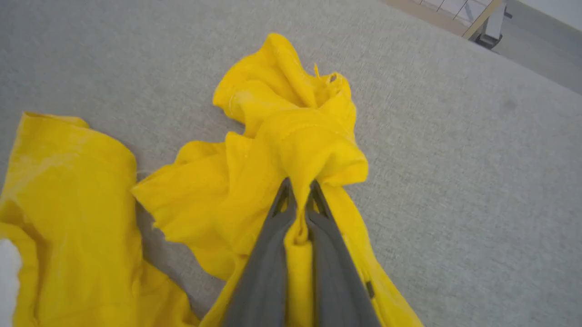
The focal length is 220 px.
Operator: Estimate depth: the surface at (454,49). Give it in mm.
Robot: roughly 181 millimeters
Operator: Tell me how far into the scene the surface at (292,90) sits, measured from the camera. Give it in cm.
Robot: roughly 14.8 centimeters
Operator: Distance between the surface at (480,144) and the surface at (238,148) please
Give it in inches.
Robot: roughly 6.4 inches
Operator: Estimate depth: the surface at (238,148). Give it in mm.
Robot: roughly 120 millimeters
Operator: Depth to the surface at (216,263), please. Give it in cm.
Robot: roughly 12.2 centimeters
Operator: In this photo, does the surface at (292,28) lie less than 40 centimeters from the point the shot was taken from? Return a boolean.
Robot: true
